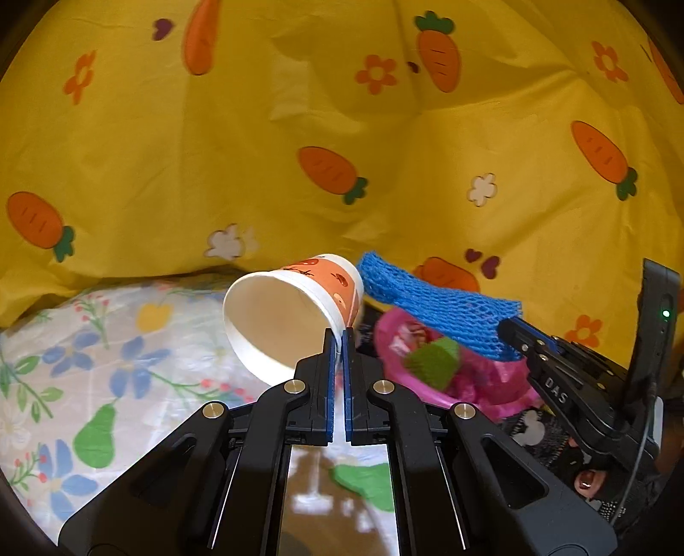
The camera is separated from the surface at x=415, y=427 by 6.1 cm.
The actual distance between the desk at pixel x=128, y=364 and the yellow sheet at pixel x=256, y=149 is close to 37.5 cm.
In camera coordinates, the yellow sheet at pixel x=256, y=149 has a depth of 37.9 cm.
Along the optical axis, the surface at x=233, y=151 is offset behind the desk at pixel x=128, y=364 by 8.8 cm.
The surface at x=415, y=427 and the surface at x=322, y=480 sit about 20.3 cm from each other.
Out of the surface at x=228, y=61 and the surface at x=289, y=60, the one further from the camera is the surface at x=289, y=60.
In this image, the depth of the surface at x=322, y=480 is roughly 18.8 cm.
